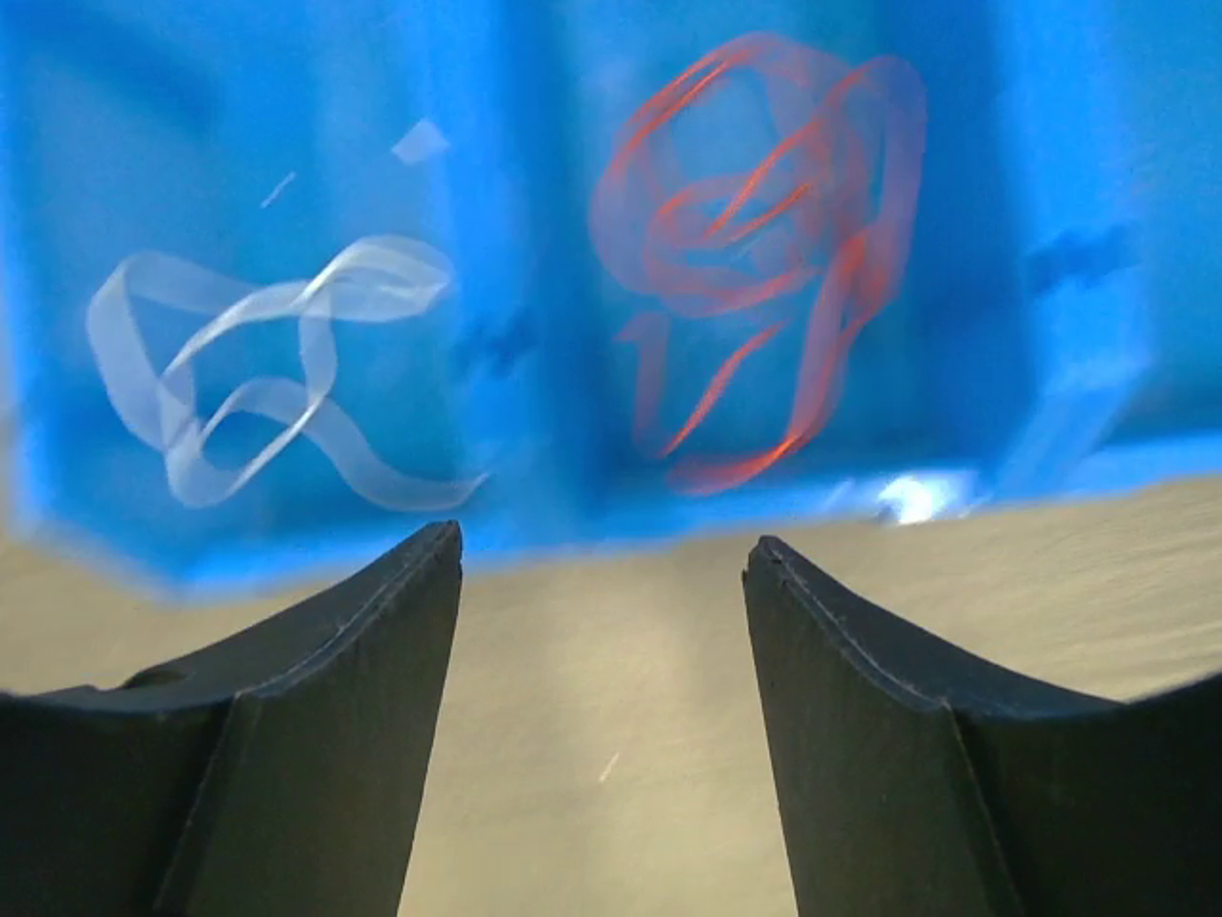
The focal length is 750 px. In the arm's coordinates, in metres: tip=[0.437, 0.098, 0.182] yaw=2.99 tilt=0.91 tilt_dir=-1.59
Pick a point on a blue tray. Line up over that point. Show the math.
Blue tray: pixel (226, 134)
Spot straight below the gripper: (657, 518)
Gap right in the picture ≈ -0.191 m
Gap up in the picture ≈ 0.159 m
Picture right, in the arm's axes = (cos(yaw), sin(yaw)) = (cos(2.99), sin(2.99)) = (-0.989, 0.151)
Picture up, in the arm's axes = (-sin(yaw), cos(yaw)) = (-0.151, -0.989)
Move = gap right × picture right + gap up × picture up = -0.191 × (-0.989, 0.151) + 0.159 × (-0.151, -0.989) = (0.165, -0.186) m
Goal = tip + move = (0.437, 0.098) + (0.165, -0.186) = (0.602, -0.088) m
Length of the move = √(0.165² + (-0.186)²) = 0.249 m
Already lined up (within 0.02 m)? 0.249 ≥ 0.02, so no
